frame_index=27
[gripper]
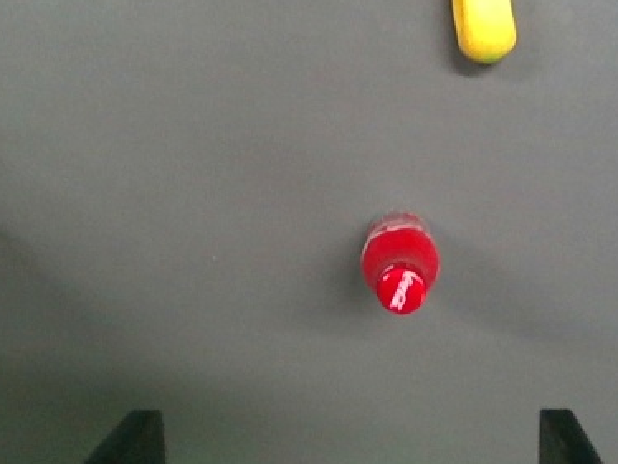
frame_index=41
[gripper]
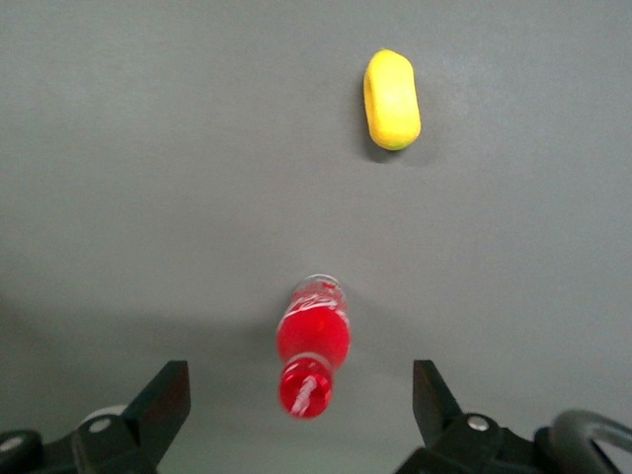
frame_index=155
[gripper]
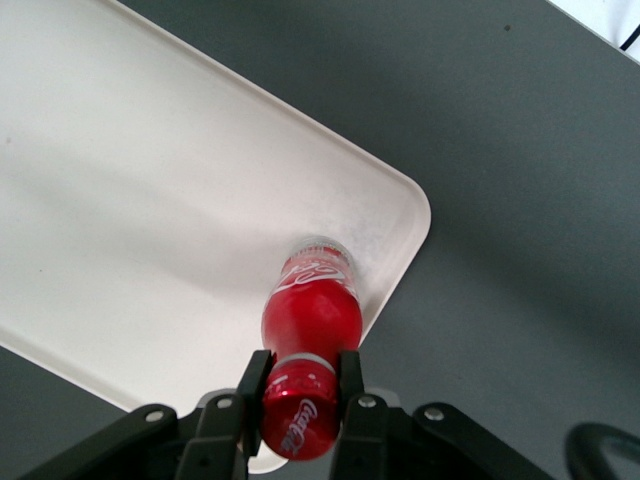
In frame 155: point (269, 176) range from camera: 29.7 cm
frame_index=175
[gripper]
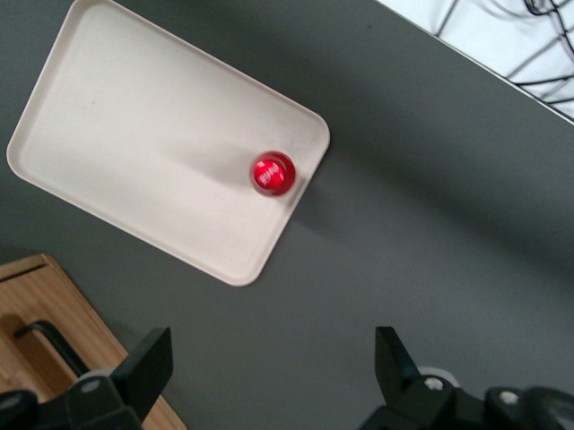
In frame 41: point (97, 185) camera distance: 36.8 cm
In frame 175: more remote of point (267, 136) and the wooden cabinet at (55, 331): Point (267, 136)
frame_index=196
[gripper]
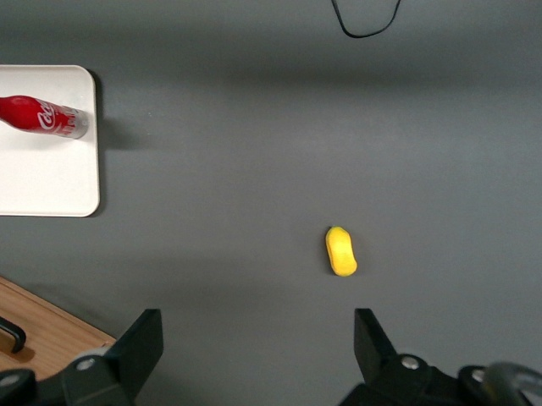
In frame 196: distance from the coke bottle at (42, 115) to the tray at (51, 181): 16.4 cm
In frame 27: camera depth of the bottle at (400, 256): 37.8 cm
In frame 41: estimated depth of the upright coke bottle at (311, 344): 22.8 cm
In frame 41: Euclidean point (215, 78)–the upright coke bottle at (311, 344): 26.6 cm
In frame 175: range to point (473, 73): 48.3 cm
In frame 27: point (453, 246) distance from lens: 52.4 cm
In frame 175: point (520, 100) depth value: 49.0 cm
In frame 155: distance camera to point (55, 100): 28.5 cm
